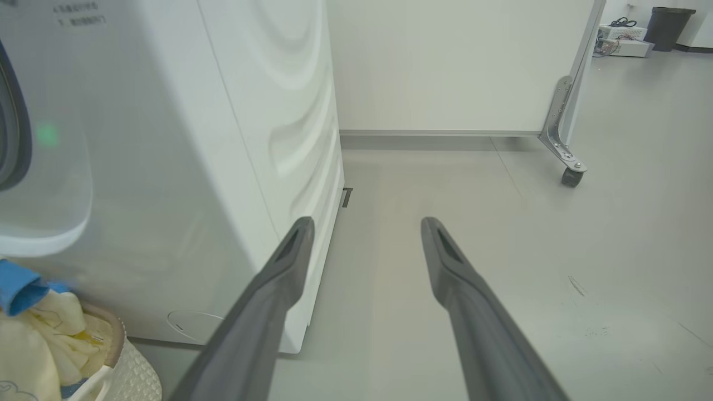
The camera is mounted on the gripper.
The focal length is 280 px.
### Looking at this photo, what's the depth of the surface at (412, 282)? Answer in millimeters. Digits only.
499

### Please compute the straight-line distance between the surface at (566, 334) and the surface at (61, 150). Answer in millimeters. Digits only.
630

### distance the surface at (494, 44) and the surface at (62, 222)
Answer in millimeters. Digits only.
860

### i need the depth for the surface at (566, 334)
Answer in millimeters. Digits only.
400

